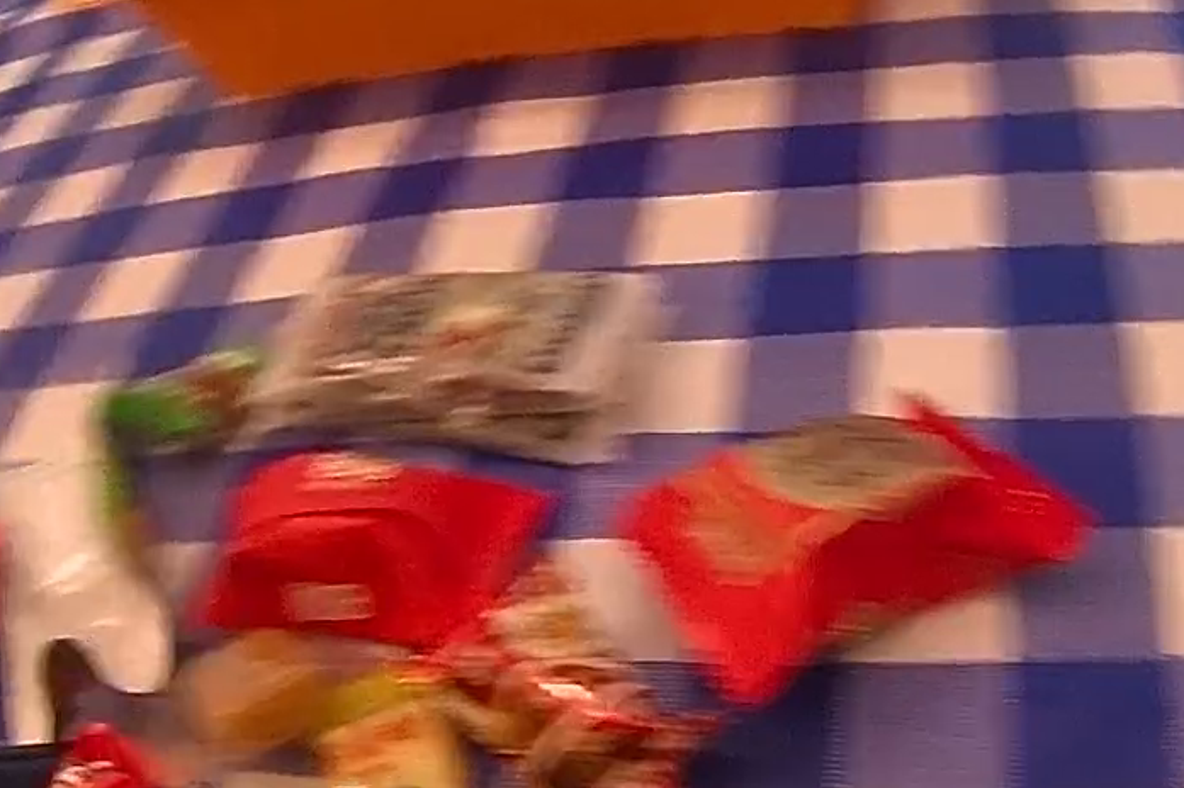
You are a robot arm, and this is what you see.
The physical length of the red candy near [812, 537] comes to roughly six centimetres.
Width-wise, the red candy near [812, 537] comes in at four centimetres.
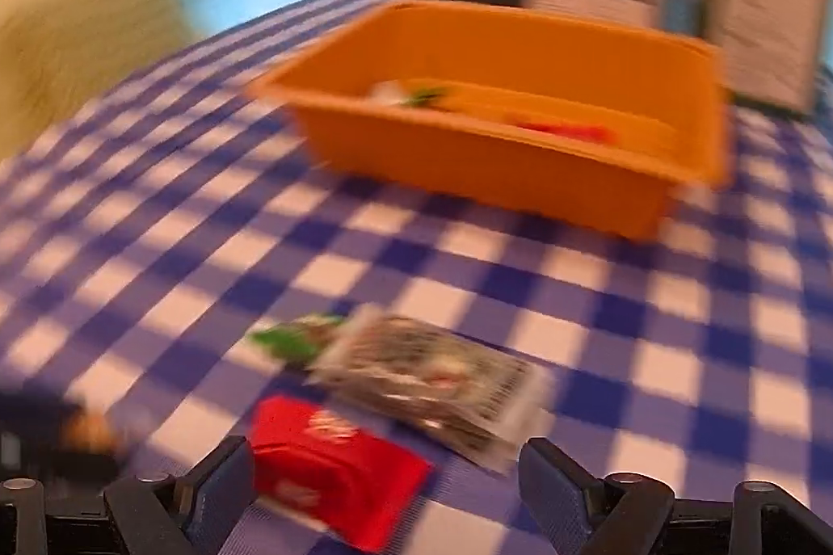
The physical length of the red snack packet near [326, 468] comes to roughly six centimetres.
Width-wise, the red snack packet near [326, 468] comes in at three centimetres.
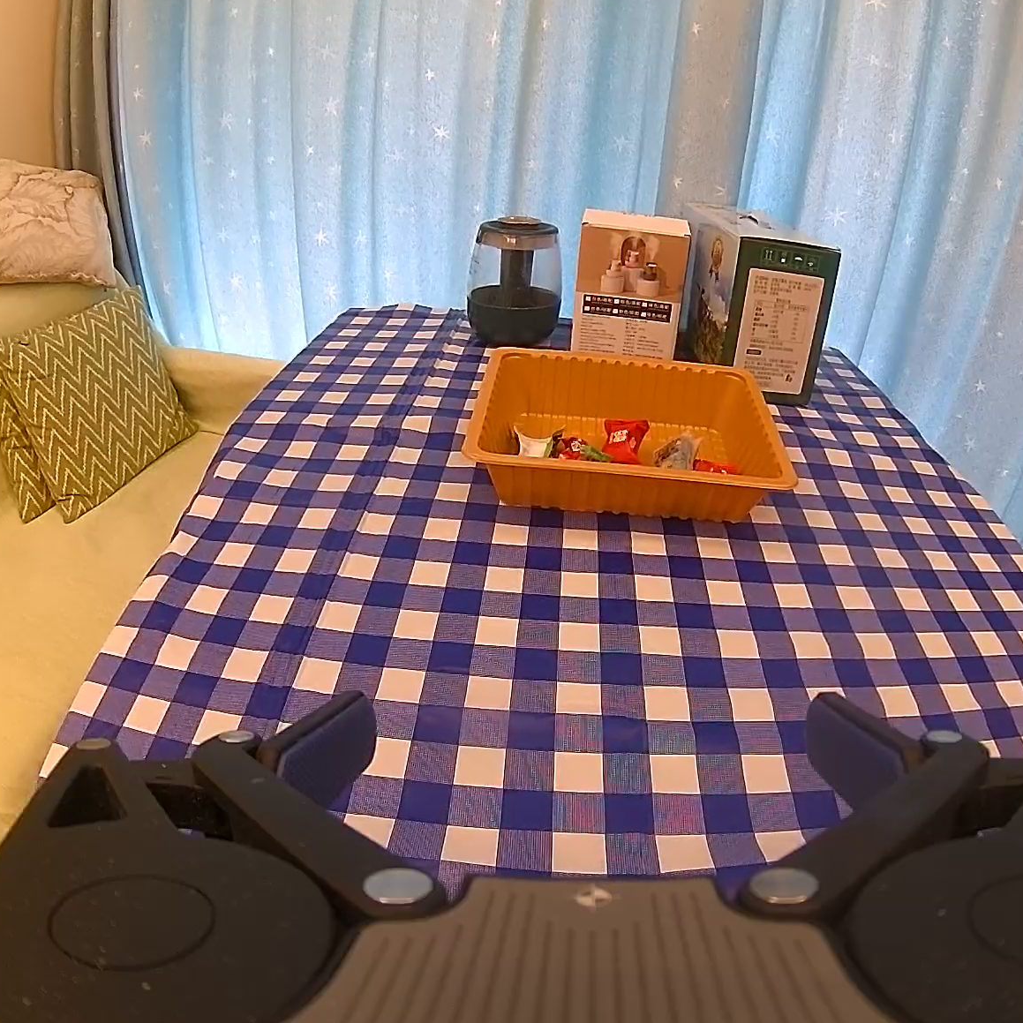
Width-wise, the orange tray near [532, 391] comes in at twenty-seven centimetres.
